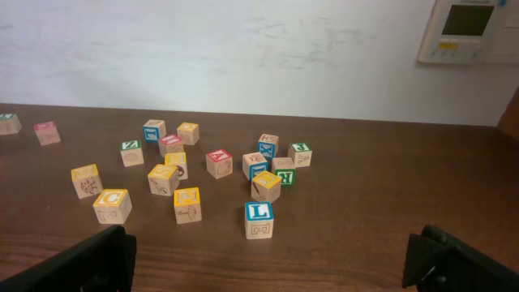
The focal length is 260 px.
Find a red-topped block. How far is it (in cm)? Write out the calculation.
Pixel: (219, 162)
Edges: (215, 151), (223, 176)
Size in pixels = √((223 − 215)² + (176 − 151)²) = 26 px
Actual size ≈ 4.1 cm
Distance = focal length × actual size / size in pixels = 260 × 4.1 / 26 = 41.0 cm
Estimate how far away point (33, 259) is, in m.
0.28
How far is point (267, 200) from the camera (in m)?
0.35
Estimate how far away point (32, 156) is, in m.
0.45
